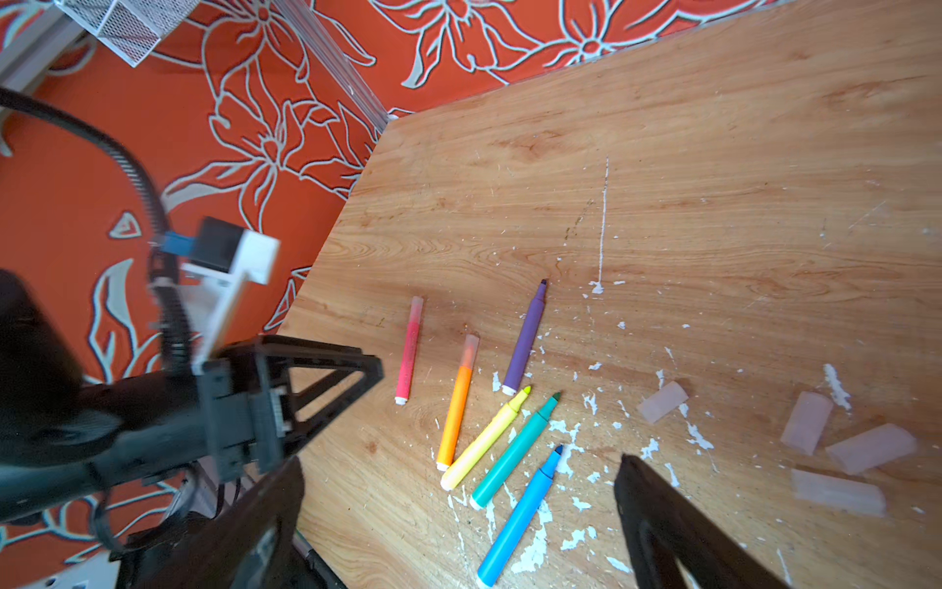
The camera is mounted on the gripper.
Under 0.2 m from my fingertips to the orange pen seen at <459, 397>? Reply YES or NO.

NO

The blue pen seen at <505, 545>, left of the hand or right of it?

right

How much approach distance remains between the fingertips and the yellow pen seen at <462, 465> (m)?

0.153 m

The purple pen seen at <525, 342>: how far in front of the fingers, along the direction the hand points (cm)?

22.4 cm

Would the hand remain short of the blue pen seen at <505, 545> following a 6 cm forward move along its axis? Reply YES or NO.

YES

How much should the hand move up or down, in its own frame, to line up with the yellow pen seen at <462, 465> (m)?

0.200 m down

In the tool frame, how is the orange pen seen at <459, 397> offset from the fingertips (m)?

0.004 m to the left, 0.173 m down and 0.209 m forward

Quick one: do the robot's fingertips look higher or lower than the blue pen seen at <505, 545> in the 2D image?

higher

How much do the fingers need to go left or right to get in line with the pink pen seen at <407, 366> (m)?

0.071 m to the left

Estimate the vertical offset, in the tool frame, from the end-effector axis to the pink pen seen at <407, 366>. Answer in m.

0.181 m down

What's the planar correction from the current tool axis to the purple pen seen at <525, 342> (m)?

0.065 m to the right and 0.114 m down

